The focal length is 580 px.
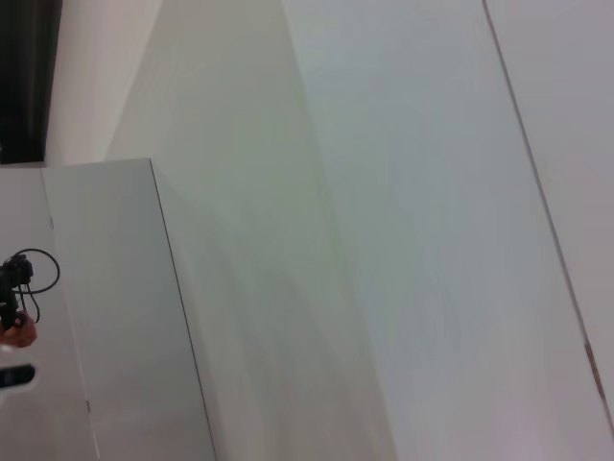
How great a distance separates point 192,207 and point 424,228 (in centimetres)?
97.3

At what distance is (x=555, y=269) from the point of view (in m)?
0.520

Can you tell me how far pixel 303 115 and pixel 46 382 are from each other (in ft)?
3.579

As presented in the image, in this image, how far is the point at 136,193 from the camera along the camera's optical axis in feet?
5.974

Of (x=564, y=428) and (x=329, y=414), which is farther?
(x=329, y=414)

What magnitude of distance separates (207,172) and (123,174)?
556mm

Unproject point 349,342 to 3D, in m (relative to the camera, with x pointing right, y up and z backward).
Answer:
(0.057, -0.173, -0.912)

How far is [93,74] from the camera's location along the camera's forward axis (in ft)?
7.816

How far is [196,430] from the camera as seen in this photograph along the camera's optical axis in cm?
161.5

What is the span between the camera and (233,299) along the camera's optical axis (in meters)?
1.350

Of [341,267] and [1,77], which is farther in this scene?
[1,77]

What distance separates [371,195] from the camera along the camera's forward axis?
76.3 cm

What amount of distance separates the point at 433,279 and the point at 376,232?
0.116m

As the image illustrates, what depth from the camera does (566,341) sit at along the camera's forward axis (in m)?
0.524

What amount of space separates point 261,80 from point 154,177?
805mm

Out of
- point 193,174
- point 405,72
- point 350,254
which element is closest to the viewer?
point 405,72

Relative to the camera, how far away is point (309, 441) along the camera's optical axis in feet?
3.560

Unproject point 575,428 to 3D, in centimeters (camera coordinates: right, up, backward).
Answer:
(23.9, -17.9, -53.5)

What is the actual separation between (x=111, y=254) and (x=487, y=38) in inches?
56.05

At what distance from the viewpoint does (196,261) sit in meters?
1.556

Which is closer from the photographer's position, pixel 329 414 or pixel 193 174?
pixel 329 414

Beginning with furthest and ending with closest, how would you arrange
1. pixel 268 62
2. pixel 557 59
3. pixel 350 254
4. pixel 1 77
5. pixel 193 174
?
pixel 1 77 > pixel 193 174 > pixel 268 62 > pixel 350 254 > pixel 557 59

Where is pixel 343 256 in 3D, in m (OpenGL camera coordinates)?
(0.047, -0.038, -0.892)
